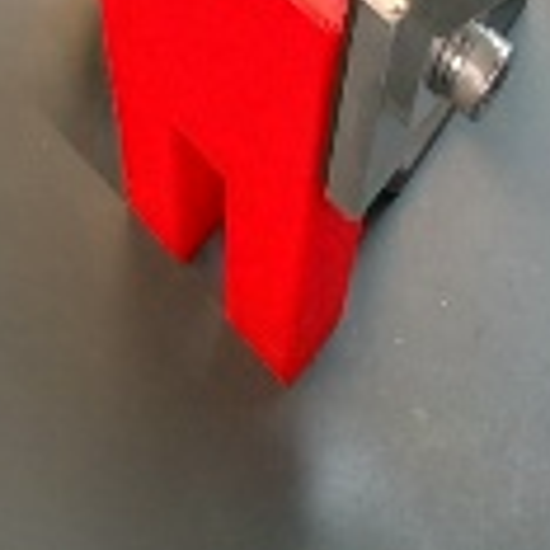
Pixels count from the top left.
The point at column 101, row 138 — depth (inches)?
8.7
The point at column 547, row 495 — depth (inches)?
7.5
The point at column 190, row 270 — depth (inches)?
8.1
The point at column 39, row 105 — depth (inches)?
8.8
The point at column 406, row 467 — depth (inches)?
7.5
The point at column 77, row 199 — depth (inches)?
8.3
